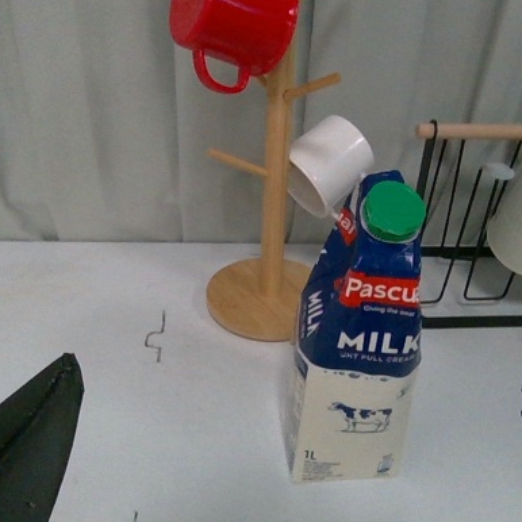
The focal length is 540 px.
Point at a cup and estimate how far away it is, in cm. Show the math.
Position in the image: (233, 15)
Endpoints: (171, 5), (289, 45)
Apparent span = sqrt((289 - 171)^2 + (45 - 5)^2) = 125 px
Physical span ≈ 8.9 cm
Depth = focal length * physical span / apparent span = 540 * 8.9 / 125 = 38.4 cm
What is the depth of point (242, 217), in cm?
60.7
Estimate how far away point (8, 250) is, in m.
0.615
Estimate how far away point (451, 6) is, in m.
0.483
